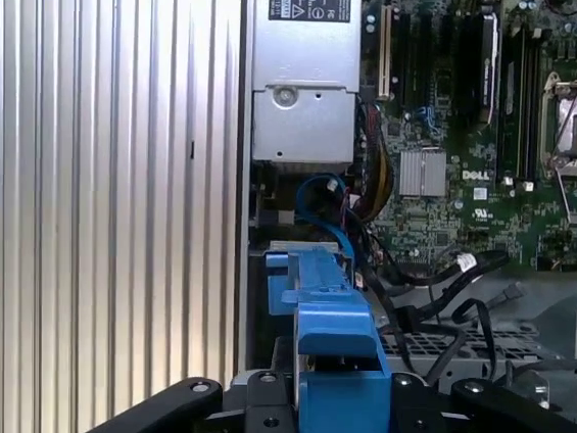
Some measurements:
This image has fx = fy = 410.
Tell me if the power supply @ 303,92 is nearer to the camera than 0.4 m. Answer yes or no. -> yes
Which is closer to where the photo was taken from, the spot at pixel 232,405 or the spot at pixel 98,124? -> the spot at pixel 232,405
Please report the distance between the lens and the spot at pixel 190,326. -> ~0.424 m
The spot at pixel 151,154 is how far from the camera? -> ~0.423 m
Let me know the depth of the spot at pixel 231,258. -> ~0.422 m
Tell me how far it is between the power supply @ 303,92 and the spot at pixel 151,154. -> ~0.230 m
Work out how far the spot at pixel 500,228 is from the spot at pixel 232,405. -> ~0.366 m
